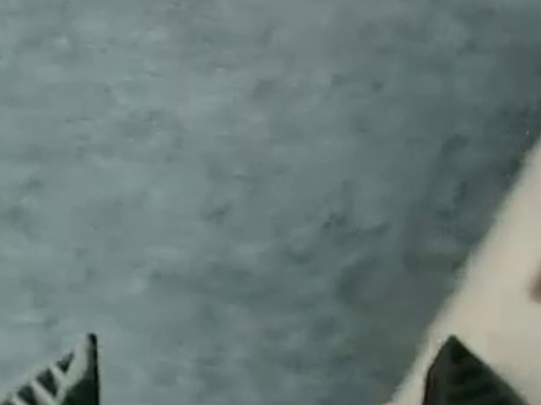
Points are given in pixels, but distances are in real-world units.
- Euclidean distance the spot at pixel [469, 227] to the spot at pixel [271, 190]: 2.1 inches
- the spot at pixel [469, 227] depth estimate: 8.5 inches
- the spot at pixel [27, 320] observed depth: 8.3 inches
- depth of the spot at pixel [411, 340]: 8.0 inches
